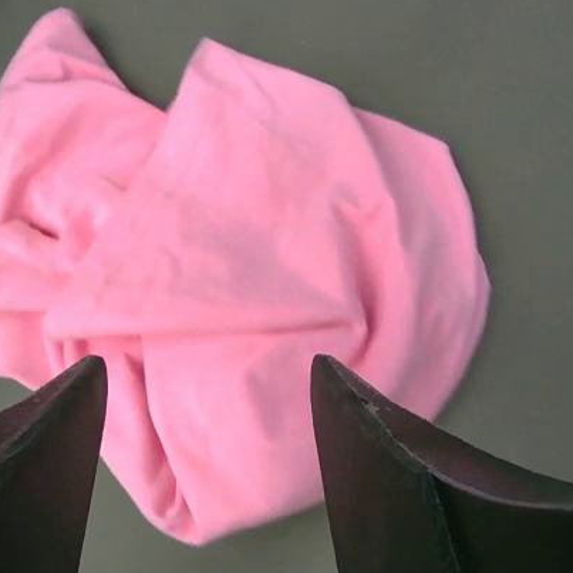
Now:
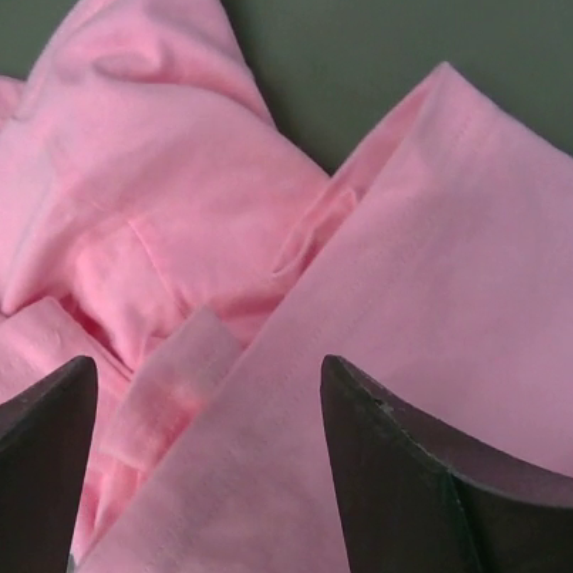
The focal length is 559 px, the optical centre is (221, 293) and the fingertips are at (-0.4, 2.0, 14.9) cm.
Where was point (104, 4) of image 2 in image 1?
[27, 51]
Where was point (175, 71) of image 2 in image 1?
[70, 74]
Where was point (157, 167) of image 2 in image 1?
[69, 125]
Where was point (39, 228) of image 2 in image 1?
[5, 174]
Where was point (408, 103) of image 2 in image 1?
[192, 60]
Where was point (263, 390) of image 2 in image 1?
[139, 207]
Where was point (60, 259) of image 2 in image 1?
[21, 196]
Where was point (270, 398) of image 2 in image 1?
[143, 210]
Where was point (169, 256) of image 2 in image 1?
[85, 177]
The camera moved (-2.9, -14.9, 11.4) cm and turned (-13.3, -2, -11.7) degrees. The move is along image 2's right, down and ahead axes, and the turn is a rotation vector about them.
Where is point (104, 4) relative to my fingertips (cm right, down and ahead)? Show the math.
In image 1: (27, 51)
Lens distortion: small
With the camera's turn undone = (27, 51) rotated by (13.3, 2, 11.7) degrees = (96, -159)
Shift in y = -159 - 4 = -163 px
Pixels from centre = -159 - 293 = -452 px
Depth = (focal length * move down - pixels from centre * move ahead) / shift = (559 * (-14.9) - (-452) * 11.4) / (-163) = (-8329.1 - (-5152.8)) / (-163) = -3176.3 / (-163) = 19.5 cm
Right of the camera = (x - centre x) * depth / focal length = (104 - 221) * 19.5 / 559 = -4.1 cm
Down from the camera = (y - centre y) * depth / focal length = (4 - 293) * 19.5 / 559 = -10.1 cm
Offset = (right, down, depth) - fingertips = (-4.1, -10.1, 19.5) - (-0.4, 2.0, 14.9) = (-3.7, -12.1, 4.6) cm
Is that point where the fingertips would close? no
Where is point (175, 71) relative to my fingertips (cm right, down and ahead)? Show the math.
In image 1: (70, 74)
Lens distortion: small
With the camera's turn undone = (70, 74) rotated by (13.3, 2, 11.7) degrees = (139, -120)
Shift in y = -120 - 71 = -191 px
Pixels from centre = -120 - 293 = -413 px
Depth = (focal length * move down - pixels from centre * move ahead) / shift = (559 * (-14.9) - (-413) * 11.4) / (-191) = (-8329.1 - (-4708.2)) / (-191) = -3620.9 / (-191) = 19.0 cm
Right of the camera = (x - centre x) * depth / focal length = (175 - 221) * 19.0 / 559 = -1.6 cm
Down from the camera = (y - centre y) * depth / focal length = (71 - 293) * 19.0 / 559 = -7.5 cm
Offset = (right, down, depth) - fingertips = (-1.6, -7.5, 19.0) - (-0.4, 2.0, 14.9) = (-1.2, -9.5, 4.1) cm
Is that point where the fingertips would close? no
